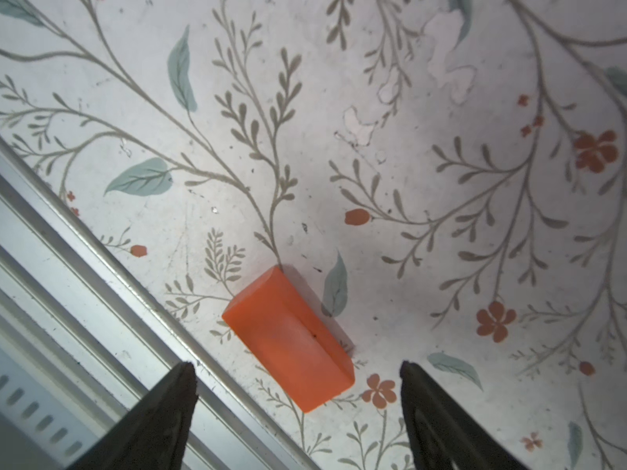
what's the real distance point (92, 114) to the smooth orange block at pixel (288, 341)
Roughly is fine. 5 inches
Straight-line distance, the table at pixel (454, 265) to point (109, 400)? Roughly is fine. Straight line: 8 inches.
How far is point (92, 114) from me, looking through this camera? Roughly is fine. 4 inches from the camera.
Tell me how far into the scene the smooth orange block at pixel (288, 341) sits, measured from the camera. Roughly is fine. Depth: 4 inches.
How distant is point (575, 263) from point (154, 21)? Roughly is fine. The distance is about 8 inches.
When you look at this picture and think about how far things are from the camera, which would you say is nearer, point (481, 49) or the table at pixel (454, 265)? It looks like point (481, 49) is nearer.
